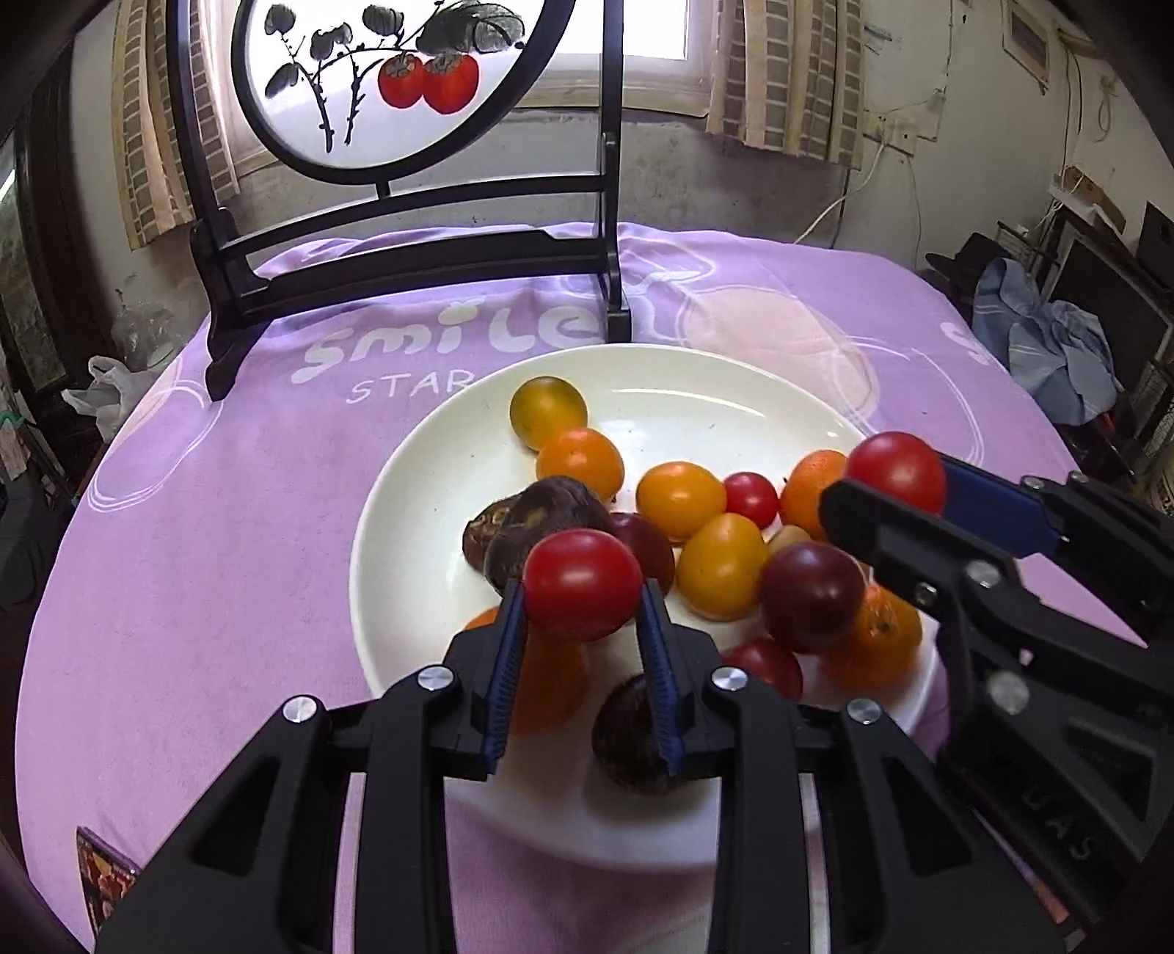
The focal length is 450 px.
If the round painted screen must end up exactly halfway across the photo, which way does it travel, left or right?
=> right
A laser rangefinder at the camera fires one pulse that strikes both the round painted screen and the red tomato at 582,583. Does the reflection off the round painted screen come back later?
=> yes
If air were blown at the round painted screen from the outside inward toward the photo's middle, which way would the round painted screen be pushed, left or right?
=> right
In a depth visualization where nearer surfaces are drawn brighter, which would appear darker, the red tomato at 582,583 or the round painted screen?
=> the round painted screen
